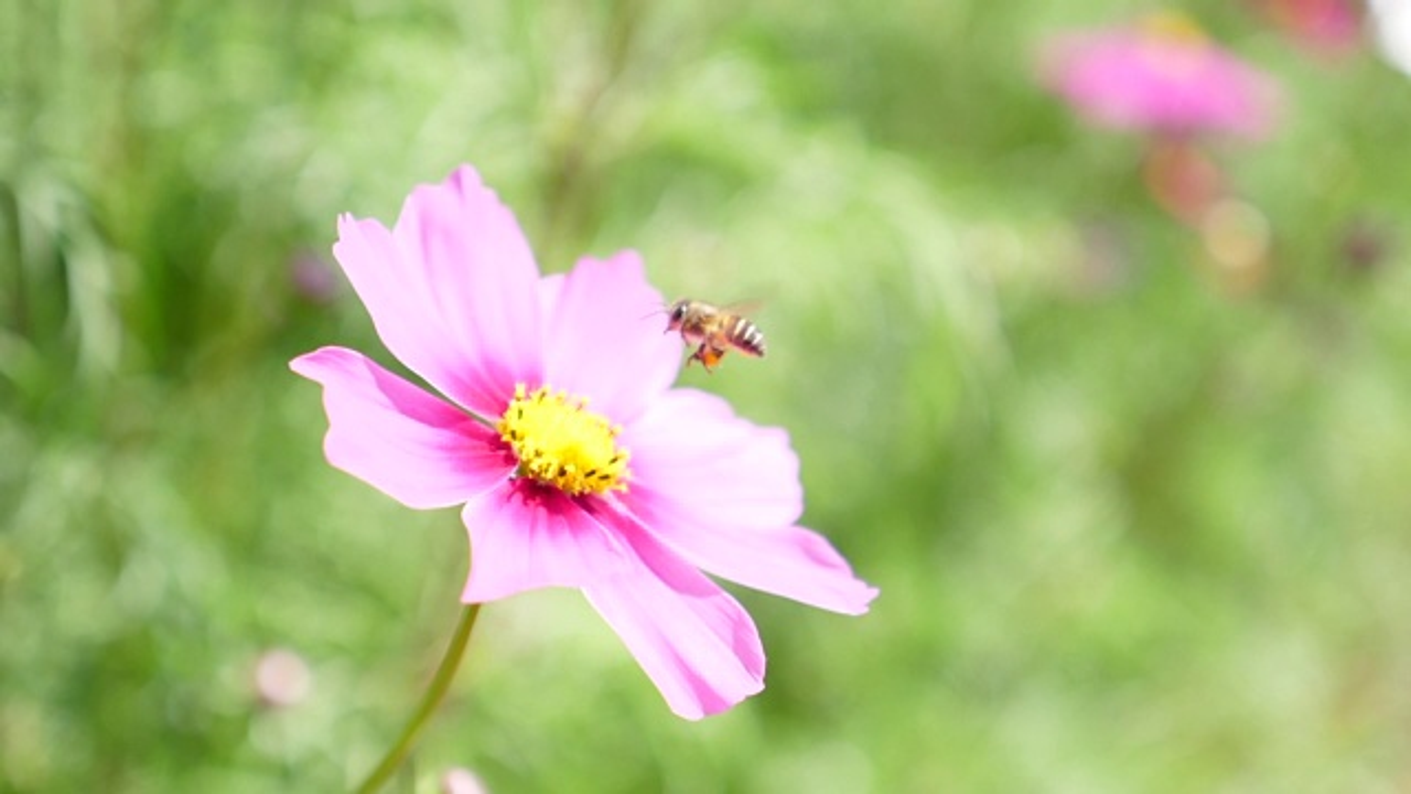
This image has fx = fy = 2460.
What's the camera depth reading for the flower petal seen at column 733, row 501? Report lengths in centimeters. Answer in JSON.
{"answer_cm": 28.3}
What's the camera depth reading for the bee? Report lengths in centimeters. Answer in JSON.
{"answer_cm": 30.3}
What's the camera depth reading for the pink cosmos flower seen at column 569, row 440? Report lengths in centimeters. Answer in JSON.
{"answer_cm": 27.3}
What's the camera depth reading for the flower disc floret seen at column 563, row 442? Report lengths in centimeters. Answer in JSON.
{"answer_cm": 27.2}
